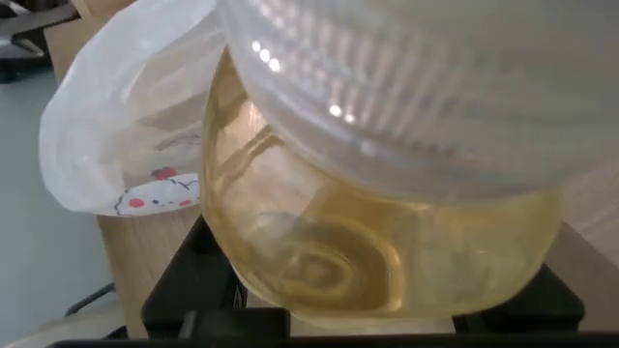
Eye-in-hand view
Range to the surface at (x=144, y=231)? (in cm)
34.8 centimetres.

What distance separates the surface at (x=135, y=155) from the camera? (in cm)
39.9 centimetres.

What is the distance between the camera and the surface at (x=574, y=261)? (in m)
0.331 metres.

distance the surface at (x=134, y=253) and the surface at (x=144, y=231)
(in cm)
2.6 centimetres.

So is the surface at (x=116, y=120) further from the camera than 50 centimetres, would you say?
No.

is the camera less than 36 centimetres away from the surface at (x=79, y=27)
No.

